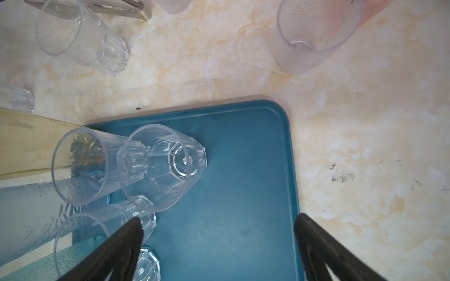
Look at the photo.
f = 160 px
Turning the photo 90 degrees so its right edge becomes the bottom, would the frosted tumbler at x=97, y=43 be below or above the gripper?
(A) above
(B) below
(A) above
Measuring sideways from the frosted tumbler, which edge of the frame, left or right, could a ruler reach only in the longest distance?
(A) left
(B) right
(B) right
